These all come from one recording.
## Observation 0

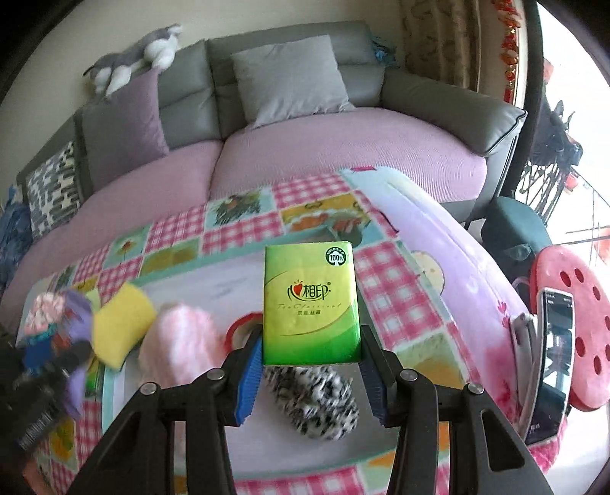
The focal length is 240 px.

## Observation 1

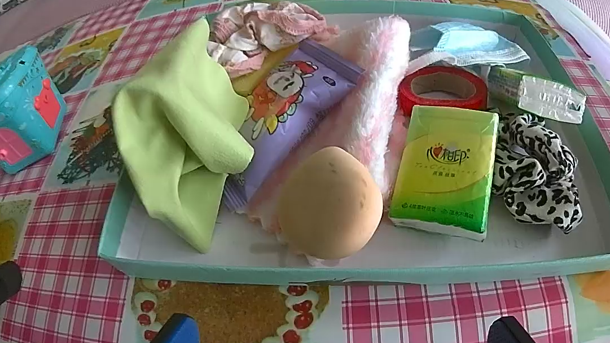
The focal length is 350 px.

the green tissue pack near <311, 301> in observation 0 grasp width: 0.046 m
